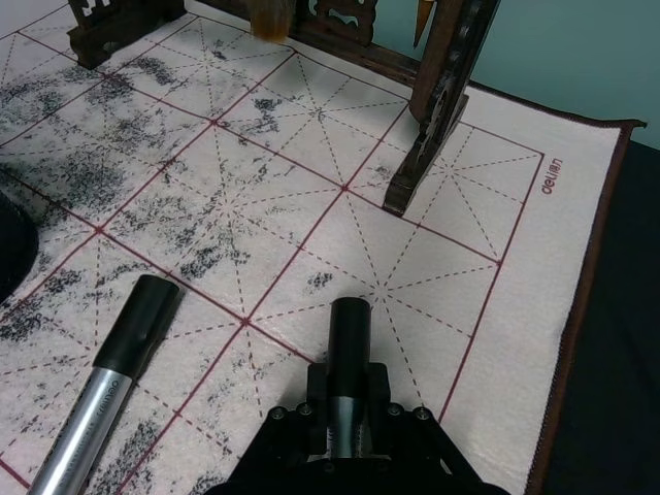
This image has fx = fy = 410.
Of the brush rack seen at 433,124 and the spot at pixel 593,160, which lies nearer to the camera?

the brush rack seen at 433,124

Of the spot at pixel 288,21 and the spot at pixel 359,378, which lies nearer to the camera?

the spot at pixel 359,378

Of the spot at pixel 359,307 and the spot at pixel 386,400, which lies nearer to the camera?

the spot at pixel 386,400

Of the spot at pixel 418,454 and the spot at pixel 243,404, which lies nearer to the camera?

the spot at pixel 418,454

